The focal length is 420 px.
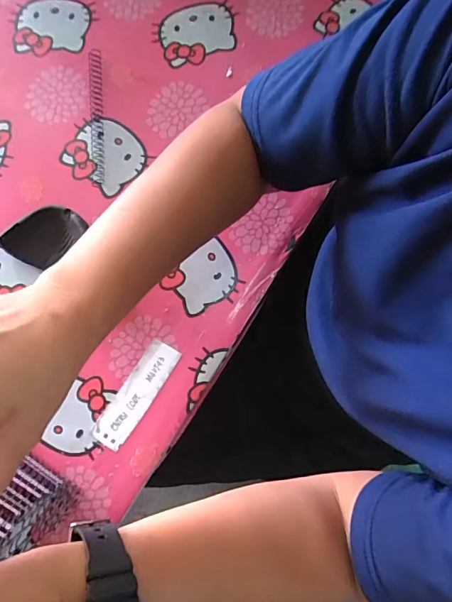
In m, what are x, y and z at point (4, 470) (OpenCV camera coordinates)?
(-0.105, 0.080, 0.196)

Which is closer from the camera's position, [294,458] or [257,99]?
[257,99]

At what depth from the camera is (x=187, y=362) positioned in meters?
0.40

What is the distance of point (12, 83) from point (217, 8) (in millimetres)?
238

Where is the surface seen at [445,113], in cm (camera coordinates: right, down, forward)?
(11.0, -9.4, 20.9)

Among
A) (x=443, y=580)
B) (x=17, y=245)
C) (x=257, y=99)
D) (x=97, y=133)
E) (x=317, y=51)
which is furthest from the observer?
(x=97, y=133)

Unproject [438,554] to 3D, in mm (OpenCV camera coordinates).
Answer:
(121, 144, 236)

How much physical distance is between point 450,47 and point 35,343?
0.24m

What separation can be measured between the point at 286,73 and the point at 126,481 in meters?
0.36

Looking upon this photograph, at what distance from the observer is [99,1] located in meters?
0.46

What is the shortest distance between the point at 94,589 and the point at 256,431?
10.59 inches

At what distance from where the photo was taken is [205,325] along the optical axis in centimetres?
40.6

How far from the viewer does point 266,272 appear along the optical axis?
414 mm

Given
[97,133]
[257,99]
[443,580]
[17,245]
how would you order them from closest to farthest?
[443,580]
[257,99]
[17,245]
[97,133]

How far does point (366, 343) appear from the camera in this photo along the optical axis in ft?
1.00

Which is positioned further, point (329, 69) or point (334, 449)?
point (334, 449)

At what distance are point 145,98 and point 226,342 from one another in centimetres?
27.3

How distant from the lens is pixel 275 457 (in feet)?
1.49

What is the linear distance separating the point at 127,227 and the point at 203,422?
279mm

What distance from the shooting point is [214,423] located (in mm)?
462

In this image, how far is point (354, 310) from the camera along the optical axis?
1.039 ft

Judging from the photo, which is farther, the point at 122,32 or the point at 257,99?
the point at 122,32

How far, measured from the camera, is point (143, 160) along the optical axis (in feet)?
1.42
